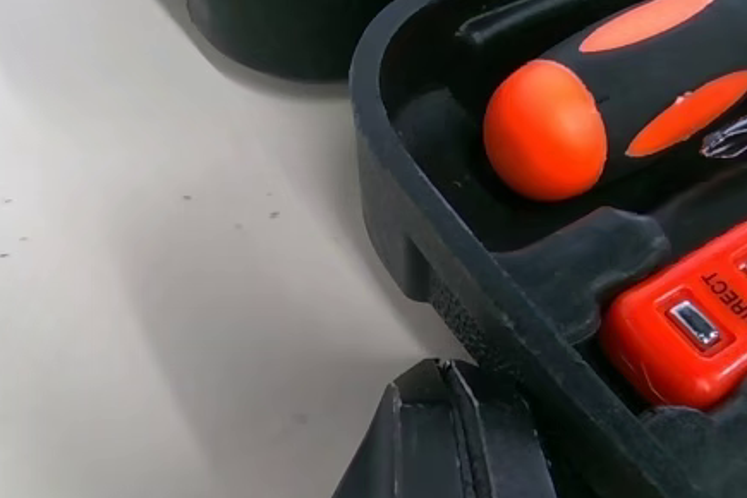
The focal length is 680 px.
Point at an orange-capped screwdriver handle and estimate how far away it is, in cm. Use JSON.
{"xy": [649, 64], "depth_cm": 11.0}
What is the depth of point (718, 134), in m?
0.12
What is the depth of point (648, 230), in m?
0.10
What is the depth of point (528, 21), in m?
0.12
